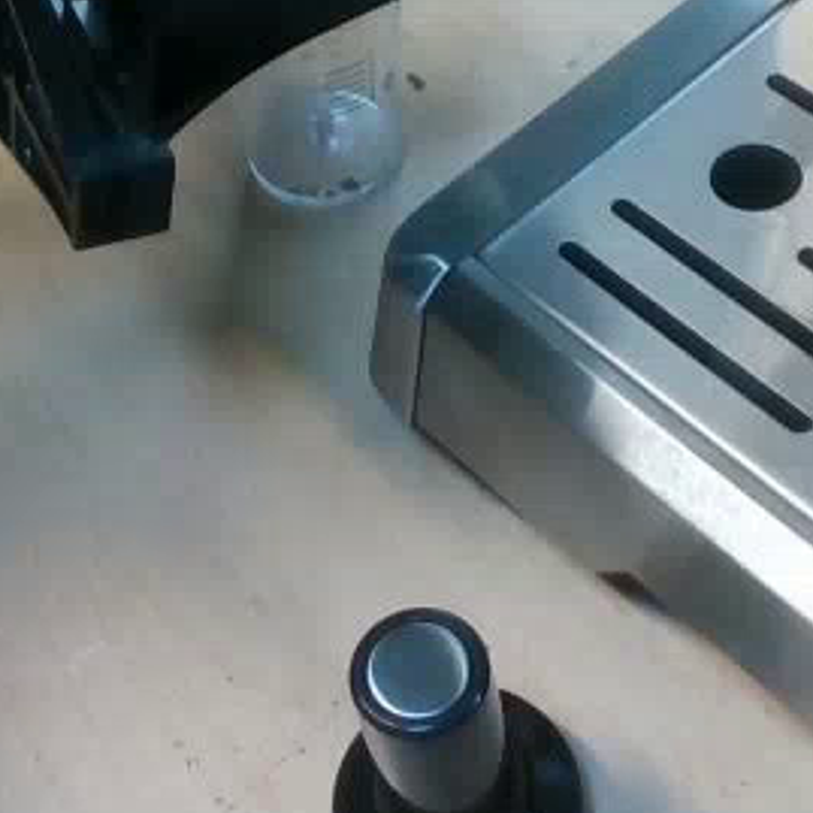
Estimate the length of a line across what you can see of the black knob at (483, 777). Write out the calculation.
True size: about 4.8 cm
Opposite edges: (345, 760), (585, 790)
Size in the image = sqrt((585 - 345)^2 + (790 - 760)^2) = 242 px
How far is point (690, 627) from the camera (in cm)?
38.9
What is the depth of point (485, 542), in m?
0.41
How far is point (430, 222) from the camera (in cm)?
39.7
